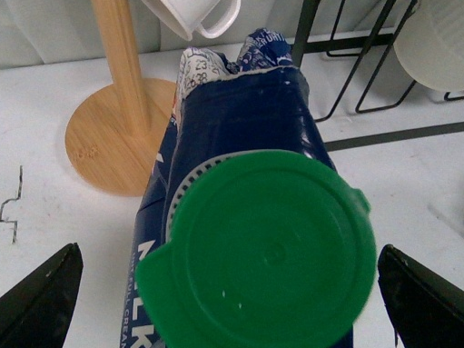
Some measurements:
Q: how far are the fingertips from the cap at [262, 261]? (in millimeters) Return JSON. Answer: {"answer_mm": 50}
